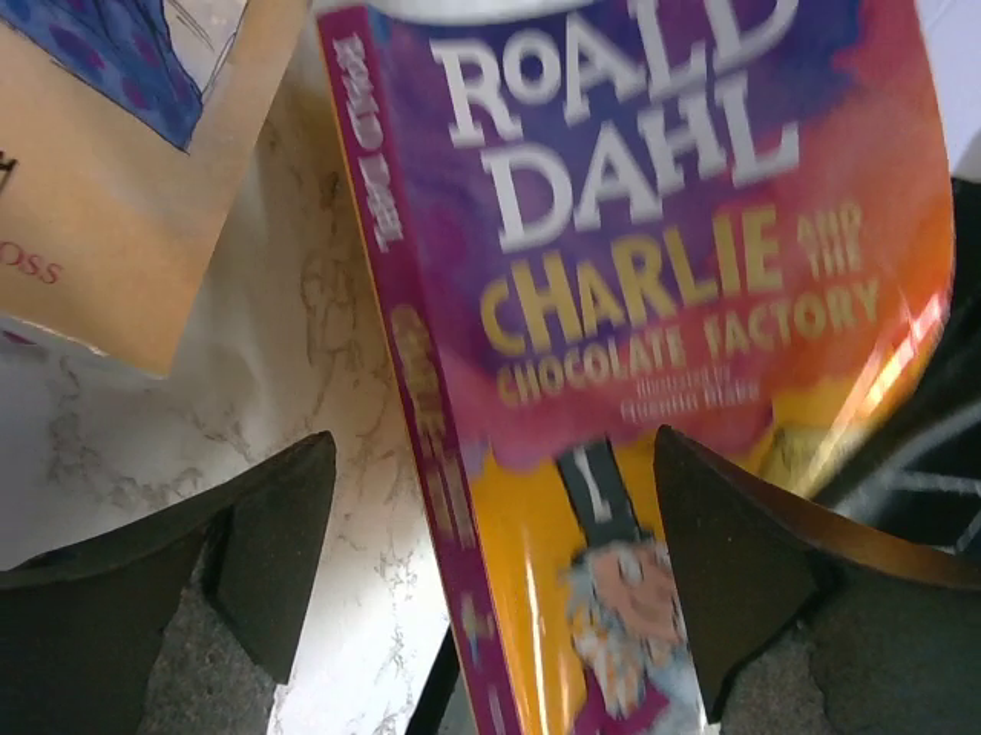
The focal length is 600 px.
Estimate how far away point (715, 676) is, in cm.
10.7
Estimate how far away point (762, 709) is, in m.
0.088
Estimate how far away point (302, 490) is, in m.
0.123
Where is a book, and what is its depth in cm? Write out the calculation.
Position in the image: (646, 215)
Edge pixels: (401, 389), (947, 301)
Apparent size = sqrt((947 - 401)^2 + (389 - 301)^2) = 553 px
Actual size ≈ 12.8 cm
Depth = focal length * actual size / apparent size = 600 * 12.8 / 553 = 13.9 cm
